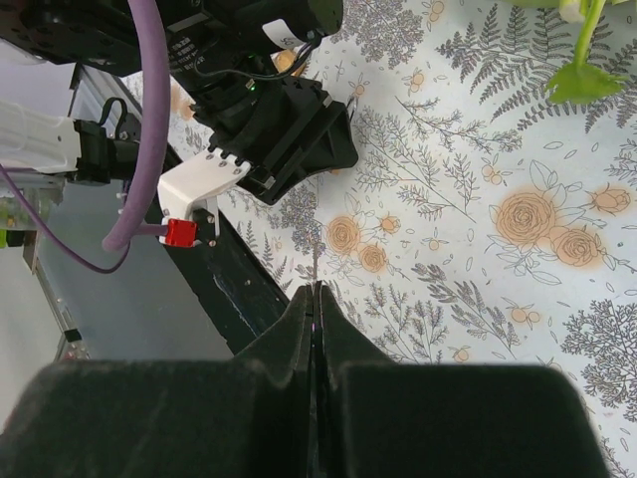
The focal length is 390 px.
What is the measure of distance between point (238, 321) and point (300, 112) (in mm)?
316

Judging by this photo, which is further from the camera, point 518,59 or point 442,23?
point 442,23

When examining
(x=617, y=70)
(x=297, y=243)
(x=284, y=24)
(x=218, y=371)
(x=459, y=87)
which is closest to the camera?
(x=218, y=371)

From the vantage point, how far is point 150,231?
0.26 m

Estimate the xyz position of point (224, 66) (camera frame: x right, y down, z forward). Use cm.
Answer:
(-5.8, -10.8, 23.7)

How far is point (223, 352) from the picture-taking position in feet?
1.78

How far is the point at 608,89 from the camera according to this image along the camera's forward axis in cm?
23.5

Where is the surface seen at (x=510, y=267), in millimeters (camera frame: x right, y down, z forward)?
(154, 19, 313)

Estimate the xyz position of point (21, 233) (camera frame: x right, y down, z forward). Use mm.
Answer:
(-775, -26, 1007)

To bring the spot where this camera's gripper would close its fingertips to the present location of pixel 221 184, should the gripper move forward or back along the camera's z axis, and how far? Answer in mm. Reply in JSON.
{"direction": "forward", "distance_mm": 131}

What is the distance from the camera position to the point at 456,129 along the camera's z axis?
0.33 m

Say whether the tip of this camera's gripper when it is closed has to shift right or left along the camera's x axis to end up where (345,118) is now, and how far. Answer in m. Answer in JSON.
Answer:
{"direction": "right", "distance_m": 0.024}

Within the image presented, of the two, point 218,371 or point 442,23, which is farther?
point 442,23

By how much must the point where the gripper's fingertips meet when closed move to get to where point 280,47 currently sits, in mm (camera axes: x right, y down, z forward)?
(-20, -128, 67)

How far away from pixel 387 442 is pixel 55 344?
45.29 inches

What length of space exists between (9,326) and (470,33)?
140.5cm

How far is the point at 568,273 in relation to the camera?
0.29 metres

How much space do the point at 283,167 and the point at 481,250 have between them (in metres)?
0.18

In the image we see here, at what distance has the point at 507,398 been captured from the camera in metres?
0.03

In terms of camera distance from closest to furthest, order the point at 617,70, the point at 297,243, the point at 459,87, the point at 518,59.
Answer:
the point at 617,70 < the point at 518,59 < the point at 459,87 < the point at 297,243

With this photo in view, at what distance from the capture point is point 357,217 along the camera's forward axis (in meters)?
0.40

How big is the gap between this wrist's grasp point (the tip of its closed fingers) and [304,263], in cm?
29.3

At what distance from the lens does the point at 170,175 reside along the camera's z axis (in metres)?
0.30

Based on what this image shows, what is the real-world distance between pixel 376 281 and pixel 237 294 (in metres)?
0.21

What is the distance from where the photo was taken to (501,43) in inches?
12.09

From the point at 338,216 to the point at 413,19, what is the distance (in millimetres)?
195

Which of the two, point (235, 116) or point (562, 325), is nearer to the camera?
point (235, 116)
